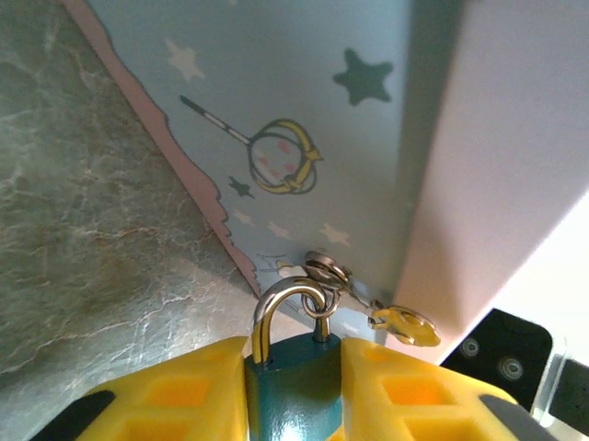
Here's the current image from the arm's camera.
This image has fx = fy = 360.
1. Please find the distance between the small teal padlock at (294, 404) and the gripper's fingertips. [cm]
1.5 cm.
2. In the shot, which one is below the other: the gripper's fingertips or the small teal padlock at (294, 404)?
The small teal padlock at (294, 404).
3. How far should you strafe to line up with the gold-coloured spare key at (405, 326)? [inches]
1.0 in to the right.
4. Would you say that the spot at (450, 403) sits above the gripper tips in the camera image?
No.
